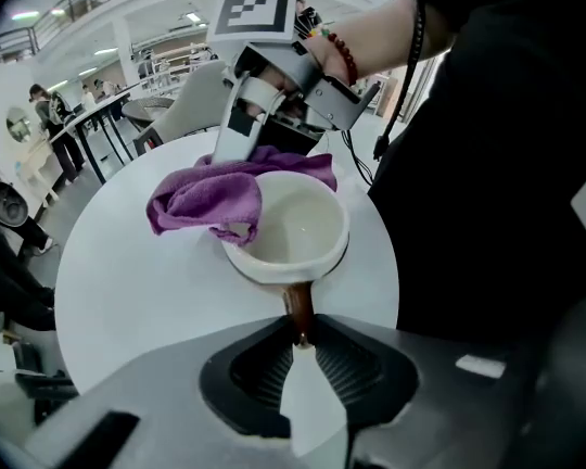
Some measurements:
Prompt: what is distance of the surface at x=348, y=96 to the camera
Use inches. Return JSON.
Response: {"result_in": 4.8}

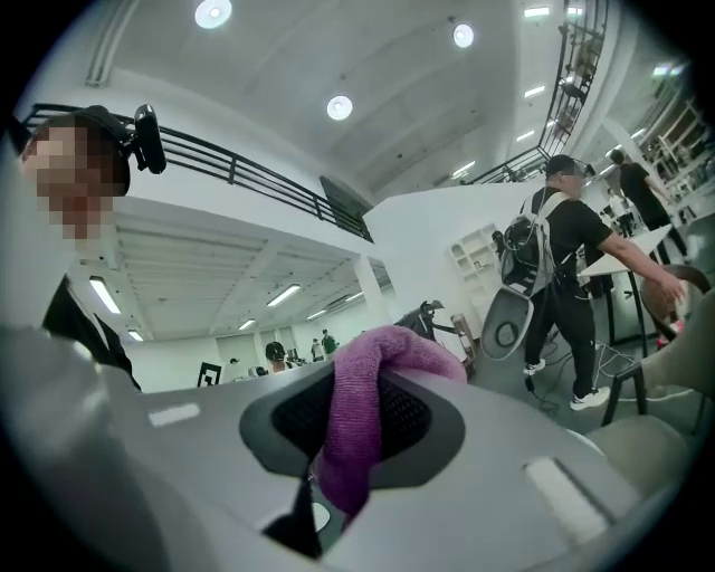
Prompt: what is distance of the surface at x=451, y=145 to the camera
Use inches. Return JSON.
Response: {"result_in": 188.7}

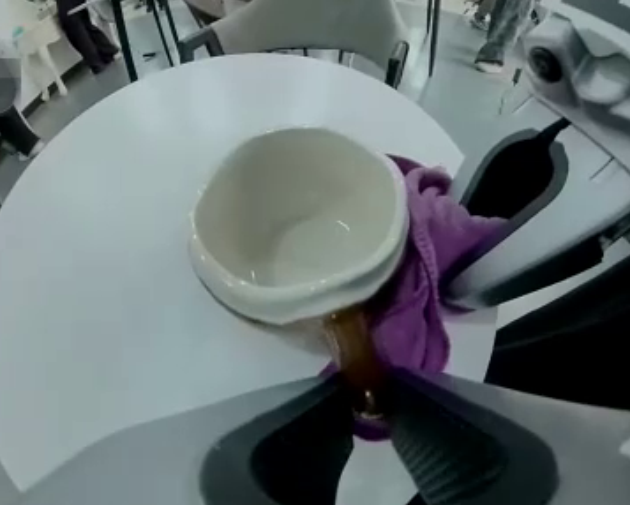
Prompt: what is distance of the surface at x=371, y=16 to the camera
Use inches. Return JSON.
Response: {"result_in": 20.0}

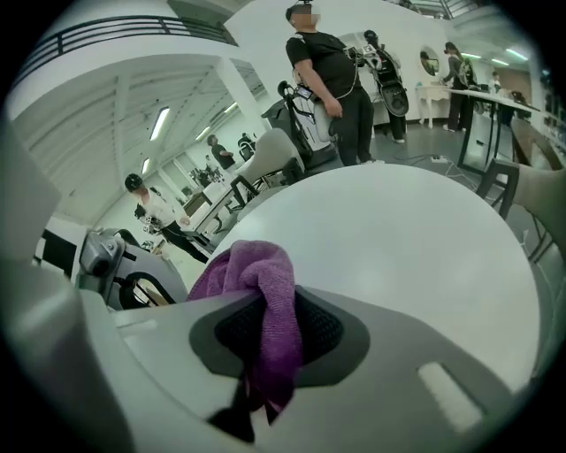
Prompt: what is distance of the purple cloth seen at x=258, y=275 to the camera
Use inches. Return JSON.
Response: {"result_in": 3.2}

